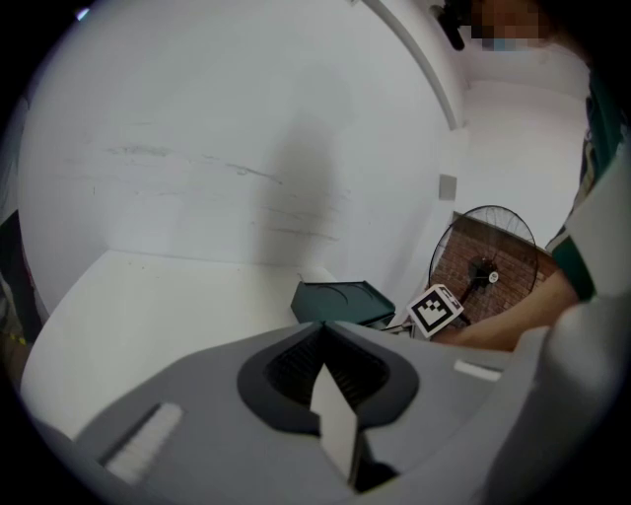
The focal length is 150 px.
What's the camera depth reading for the box at (340, 301)? I need it in cm. Answer: 34.4
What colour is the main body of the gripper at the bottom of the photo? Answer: The main body of the gripper is grey.
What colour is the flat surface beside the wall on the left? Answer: The flat surface is white.
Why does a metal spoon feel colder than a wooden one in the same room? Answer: Metal conducts heat away from your hand faster than wood does.
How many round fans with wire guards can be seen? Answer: There is one round fan with a wire guard.
